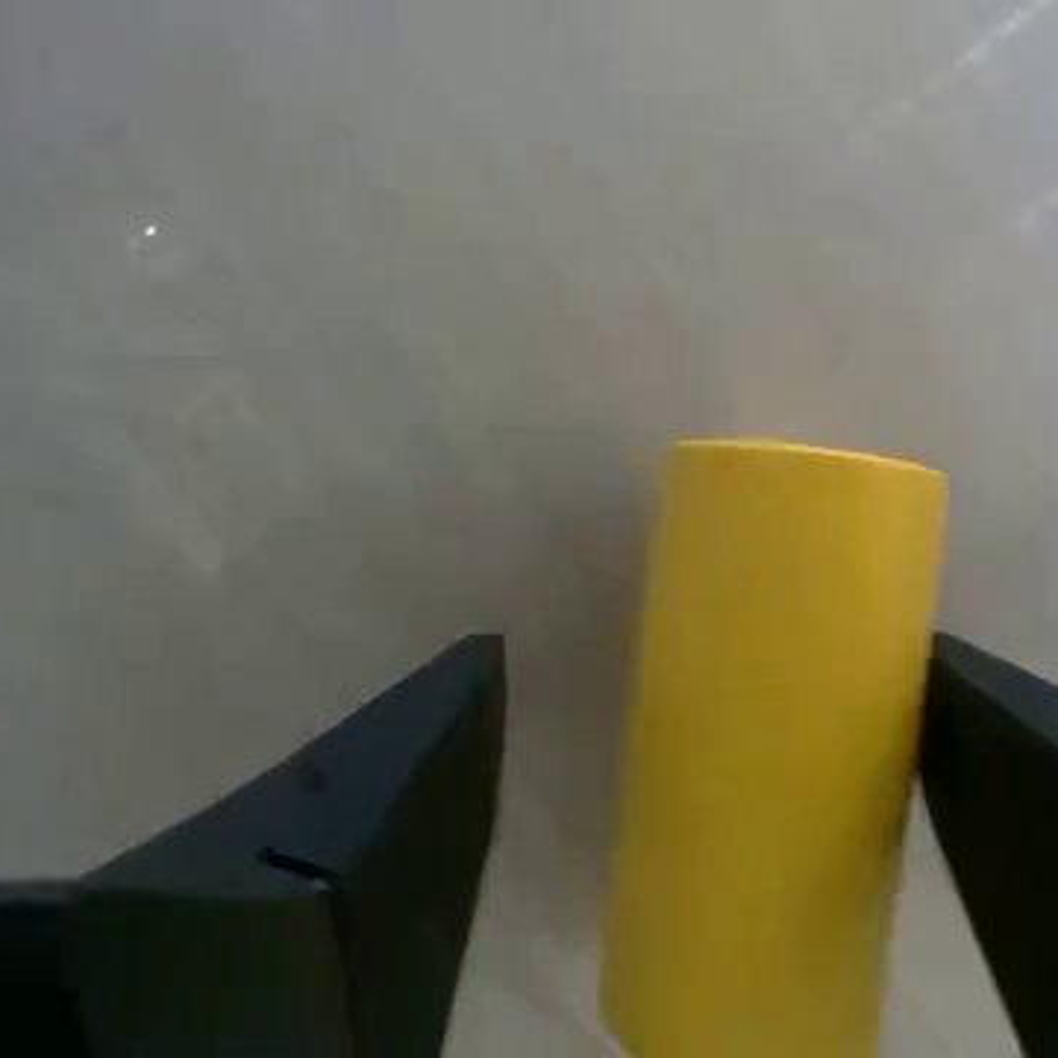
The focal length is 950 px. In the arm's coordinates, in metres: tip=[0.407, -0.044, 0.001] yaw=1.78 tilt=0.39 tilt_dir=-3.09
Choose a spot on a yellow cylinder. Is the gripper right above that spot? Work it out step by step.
Yellow cylinder: at (797, 548)
Spot straight below the gripper: (729, 680)
Offset right in the image ≈ 0.003 m
Offset up in the image ≈ 0.016 m
Image right, in the arm's axes = (cos(yaw), sin(yaw)) = (cos(1.78), sin(1.78)) = (-0.208, 0.978)
Image up, in the arm's axes = (-sin(yaw), cos(yaw)) = (-0.978, -0.208)
Move = offset right × image right + offset up × image up = 0.003 × (-0.208, 0.978) + 0.016 × (-0.978, -0.208) = (-0.016, 0.000) m
Goal = tip + move = (0.407, -0.044) + (-0.016, 0.000) = (0.391, -0.044) m
Length of the move = √((-0.016)² + 0.000²) = 0.016 m
Lined up (within 0.02 m)? 0.016 < 0.02, so yes
